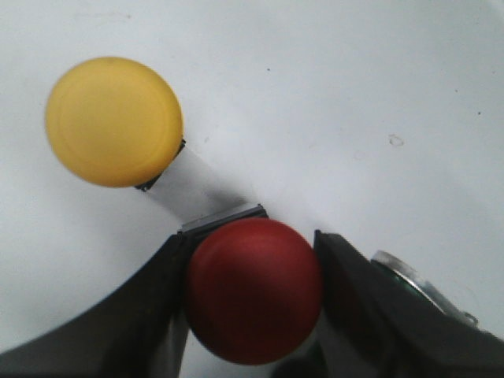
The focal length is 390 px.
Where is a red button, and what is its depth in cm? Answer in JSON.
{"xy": [253, 290], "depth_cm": 10.0}
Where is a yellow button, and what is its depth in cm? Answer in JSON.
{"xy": [114, 120], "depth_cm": 11.2}
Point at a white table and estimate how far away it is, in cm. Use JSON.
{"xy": [354, 87], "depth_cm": 21.1}
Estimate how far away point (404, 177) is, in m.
0.217
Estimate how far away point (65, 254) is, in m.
0.179
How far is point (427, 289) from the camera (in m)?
0.137
